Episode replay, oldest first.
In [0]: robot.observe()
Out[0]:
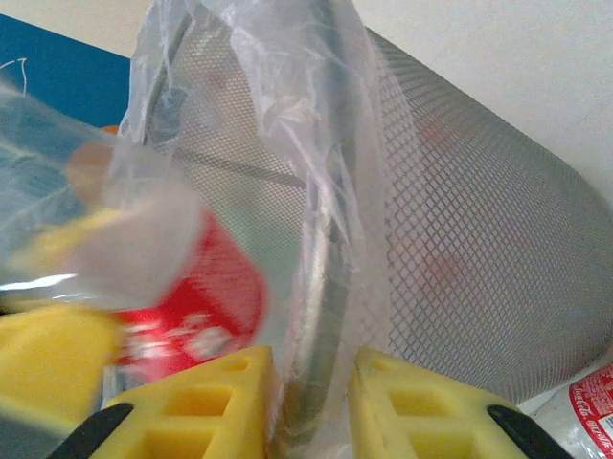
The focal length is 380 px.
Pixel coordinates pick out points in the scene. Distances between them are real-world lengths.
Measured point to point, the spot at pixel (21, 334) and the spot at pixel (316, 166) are 0.10 m apart.
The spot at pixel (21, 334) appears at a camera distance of 0.11 m.
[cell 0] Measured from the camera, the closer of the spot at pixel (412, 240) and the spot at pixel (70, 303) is the spot at pixel (70, 303).
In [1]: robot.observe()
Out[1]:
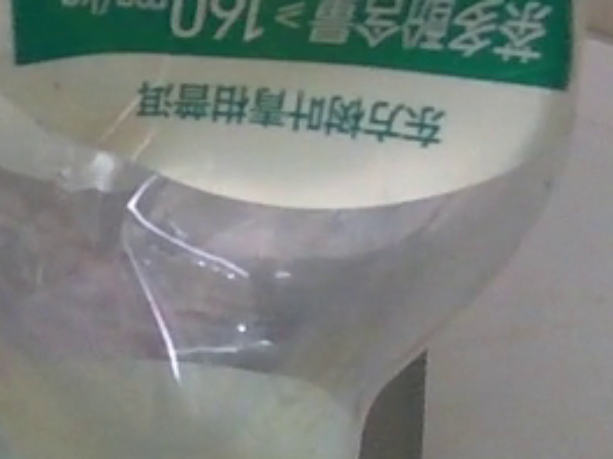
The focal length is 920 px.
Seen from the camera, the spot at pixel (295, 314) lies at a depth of 0.08 m.
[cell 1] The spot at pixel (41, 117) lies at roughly 0.08 m from the camera.
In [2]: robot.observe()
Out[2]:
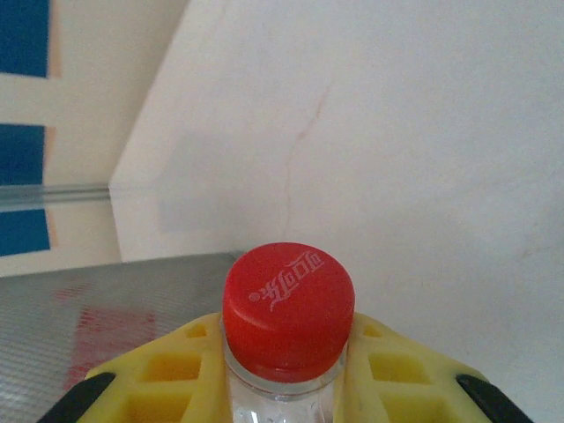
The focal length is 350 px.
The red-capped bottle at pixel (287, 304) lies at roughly 0.07 m from the camera.
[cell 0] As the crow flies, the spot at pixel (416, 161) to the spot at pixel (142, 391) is 0.13 m.
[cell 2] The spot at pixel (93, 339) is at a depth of 0.24 m.
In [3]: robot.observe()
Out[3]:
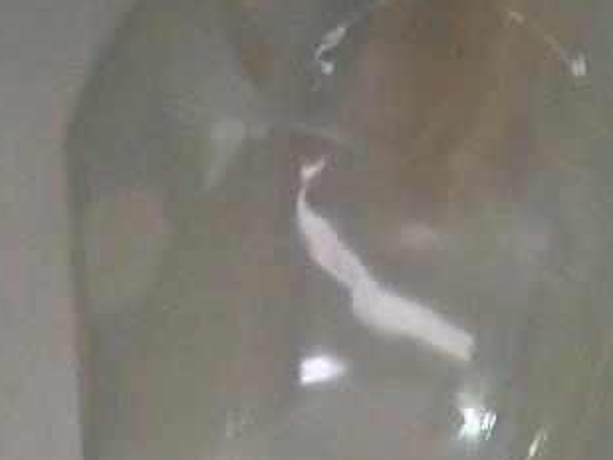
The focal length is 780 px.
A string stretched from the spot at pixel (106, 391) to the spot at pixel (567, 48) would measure 0.13 m.
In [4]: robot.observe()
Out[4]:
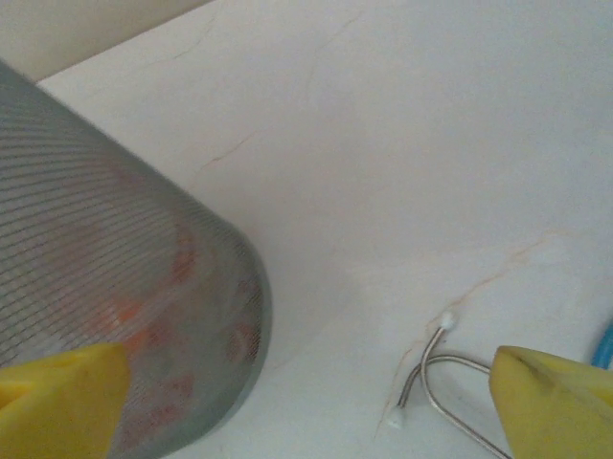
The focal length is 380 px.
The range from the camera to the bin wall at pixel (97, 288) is 0.16 m.
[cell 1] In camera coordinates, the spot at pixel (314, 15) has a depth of 0.08 m.
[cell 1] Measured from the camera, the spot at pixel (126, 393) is 0.08 m away.
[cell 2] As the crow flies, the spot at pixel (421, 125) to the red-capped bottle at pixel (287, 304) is 0.15 m.
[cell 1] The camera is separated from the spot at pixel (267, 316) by 0.08 m.
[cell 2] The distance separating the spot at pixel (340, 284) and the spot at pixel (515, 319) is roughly 0.13 m.
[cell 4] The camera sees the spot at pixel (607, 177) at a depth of 0.25 m.
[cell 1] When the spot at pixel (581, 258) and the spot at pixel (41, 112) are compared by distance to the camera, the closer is the spot at pixel (41, 112).
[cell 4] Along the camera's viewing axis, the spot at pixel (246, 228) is 0.35 m out.
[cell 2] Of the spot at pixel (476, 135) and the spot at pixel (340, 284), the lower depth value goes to the spot at pixel (340, 284).
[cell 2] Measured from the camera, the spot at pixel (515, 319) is 0.16 m away.
